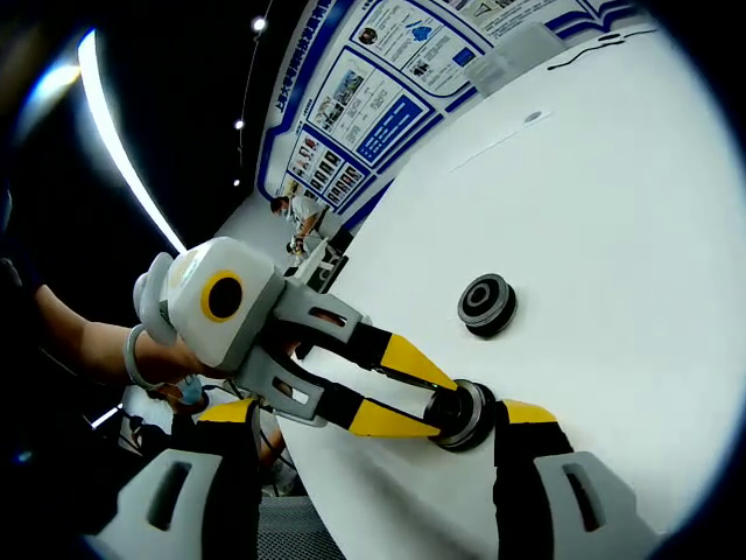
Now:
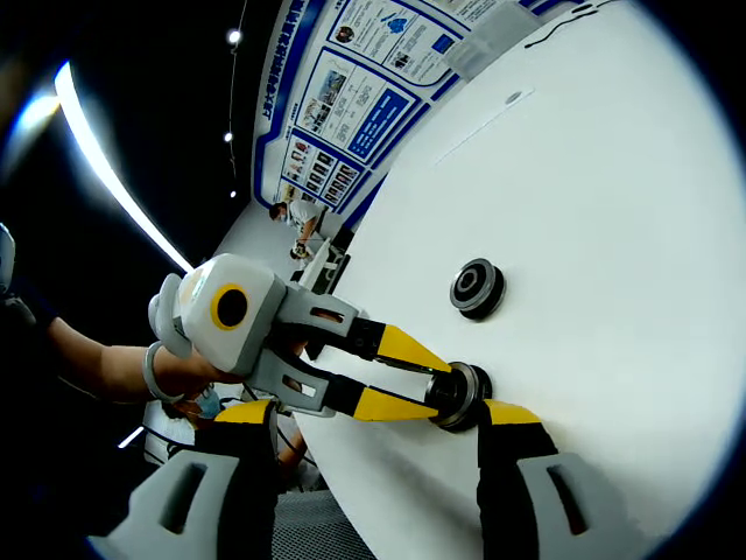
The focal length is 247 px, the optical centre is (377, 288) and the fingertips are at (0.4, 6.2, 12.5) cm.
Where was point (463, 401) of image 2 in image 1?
[468, 421]
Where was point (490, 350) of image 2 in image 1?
[497, 368]
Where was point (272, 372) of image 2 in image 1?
[261, 372]
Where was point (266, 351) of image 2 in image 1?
[257, 349]
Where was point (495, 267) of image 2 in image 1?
[508, 285]
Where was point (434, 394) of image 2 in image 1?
[435, 412]
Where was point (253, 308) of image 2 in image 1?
[248, 301]
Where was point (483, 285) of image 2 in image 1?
[495, 302]
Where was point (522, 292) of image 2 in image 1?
[533, 311]
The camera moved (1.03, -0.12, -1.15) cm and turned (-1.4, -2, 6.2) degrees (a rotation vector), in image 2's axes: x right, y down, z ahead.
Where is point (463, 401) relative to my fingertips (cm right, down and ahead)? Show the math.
Match in image 1: (468, 421)
Lens distortion: too large to triangulate
Estimated depth ~ 12.0 cm
Right of the camera ~ 4.7 cm
Down from the camera ~ 6.2 cm
From the fingertips = (right, down, depth) - fingertips = (4.7, 6.2, 12.0) - (0.4, 6.2, 12.5) = (4.3, 0.0, -0.5) cm
Between the fingers? maybe
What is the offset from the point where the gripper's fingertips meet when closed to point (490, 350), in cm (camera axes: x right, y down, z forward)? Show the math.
Match in image 1: (497, 368)
Lens distortion: too large to triangulate
Estimated depth ~ 14.5 cm
Right of the camera ~ 7.3 cm
Down from the camera ~ 4.0 cm
From the fingertips = (right, down, depth) - fingertips = (7.3, 4.0, 14.5) - (0.4, 6.2, 12.5) = (6.9, -2.2, 2.0) cm
Between the fingers? no
